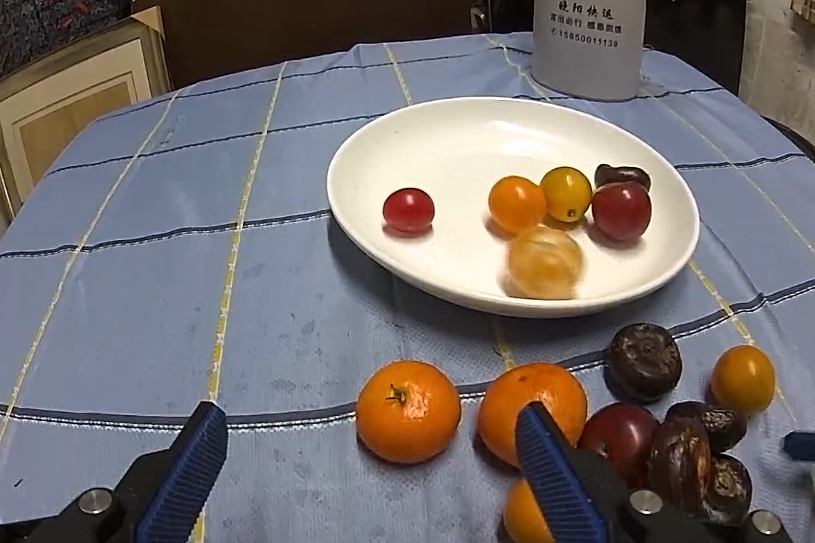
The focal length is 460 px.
Q1. Distance, the small orange tomato at (515, 199) to the small red tomato at (407, 212) (centimetres)? Round it. Don't use digits.
A1. Seven centimetres.

Q2. How far off is the white plate from whoever took this picture (centimetres)? Round it. Don't use digits.
A2. Thirty-six centimetres.

Q3. Estimate the distance from the camera to the small red tomato at (407, 212). Answer in centimetres. Round it. Don't use digits.
A3. Twenty-seven centimetres.

Q4. What does the small red tomato at (407, 212) measure across (centimetres)? Round it. Don't use digits.
A4. Three centimetres.

Q5. Give the depth of the small orange tomato at (515, 199) relative to the camera. Answer in centimetres. Round it. Don't use digits.
A5. Twenty-seven centimetres.

